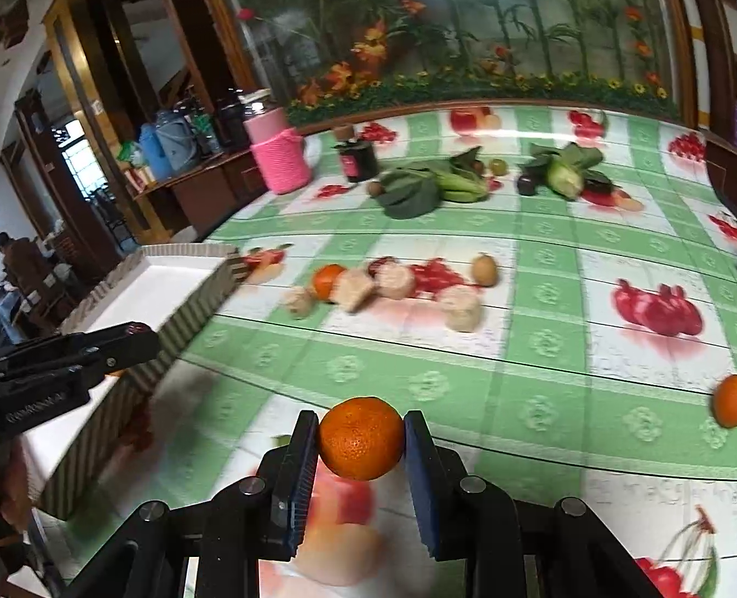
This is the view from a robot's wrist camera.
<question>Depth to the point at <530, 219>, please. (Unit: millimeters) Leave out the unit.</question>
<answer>316</answer>
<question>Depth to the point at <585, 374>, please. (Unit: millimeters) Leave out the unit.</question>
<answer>171</answer>
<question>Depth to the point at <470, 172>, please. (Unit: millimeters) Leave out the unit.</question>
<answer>372</answer>
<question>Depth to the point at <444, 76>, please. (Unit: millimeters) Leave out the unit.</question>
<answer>1085</answer>
